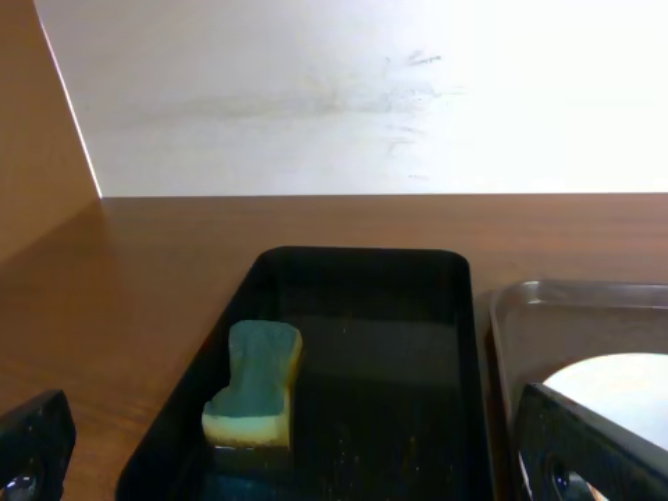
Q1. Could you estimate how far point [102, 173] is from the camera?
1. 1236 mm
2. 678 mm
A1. 2. 678 mm

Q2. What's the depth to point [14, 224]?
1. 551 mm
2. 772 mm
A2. 1. 551 mm

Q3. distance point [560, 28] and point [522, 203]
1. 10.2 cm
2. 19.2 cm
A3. 2. 19.2 cm

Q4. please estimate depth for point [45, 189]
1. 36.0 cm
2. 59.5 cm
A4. 2. 59.5 cm

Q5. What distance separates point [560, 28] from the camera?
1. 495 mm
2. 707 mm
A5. 1. 495 mm

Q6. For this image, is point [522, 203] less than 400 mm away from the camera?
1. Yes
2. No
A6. 2. No

